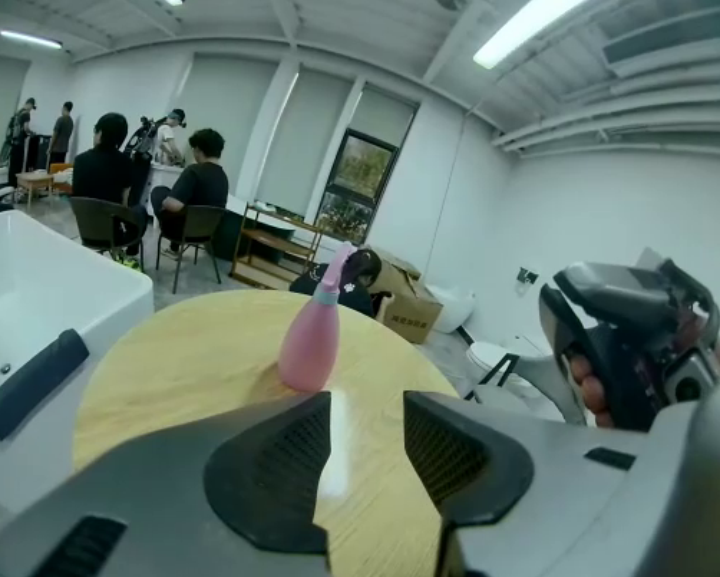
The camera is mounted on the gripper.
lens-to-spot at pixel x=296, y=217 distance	2616 millimetres
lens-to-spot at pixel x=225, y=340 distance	297 millimetres
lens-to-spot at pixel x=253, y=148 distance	2197 millimetres
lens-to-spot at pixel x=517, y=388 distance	1167 millimetres
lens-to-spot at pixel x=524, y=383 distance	1162 millimetres
